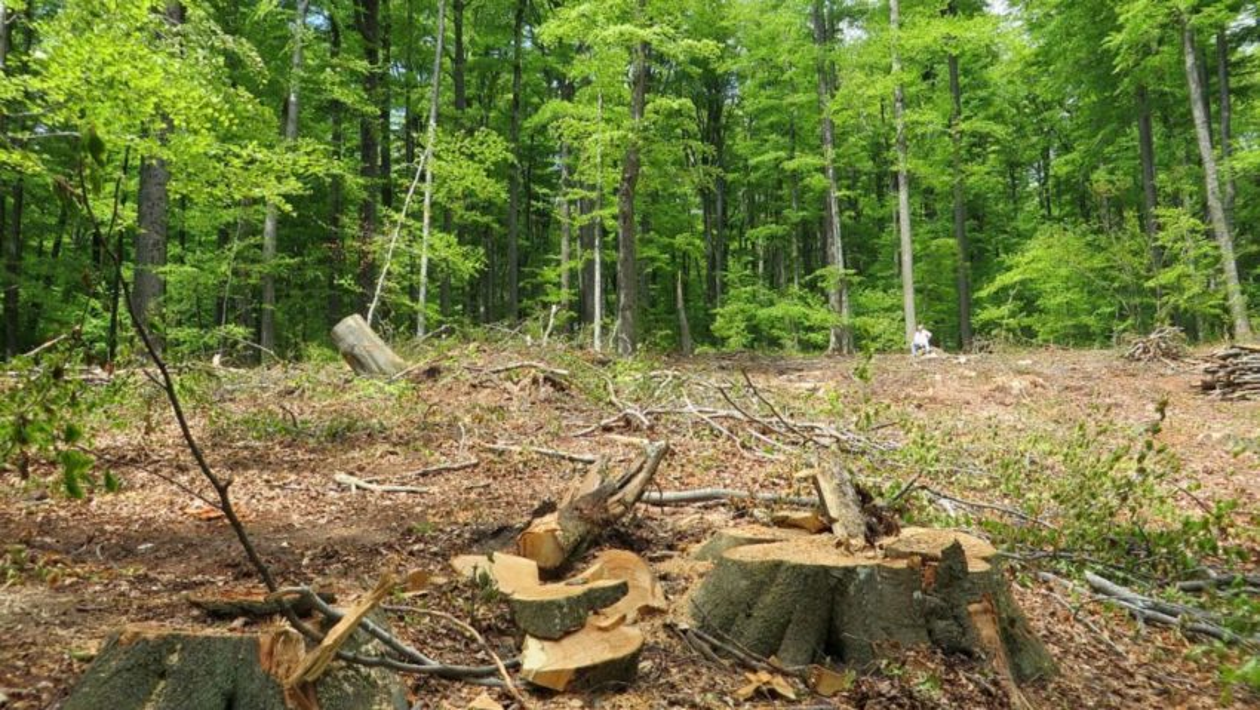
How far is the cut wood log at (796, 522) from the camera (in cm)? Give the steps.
Endpoints: (770, 522), (828, 522)
True span ≈ 34.0 cm
Span in pixels = 828 − 770 = 58 px
Focal length ≈ 690 px
Distance from the camera = focal length × true span / span in pixels = 690 × 34.0 / 58 = 404.5 cm
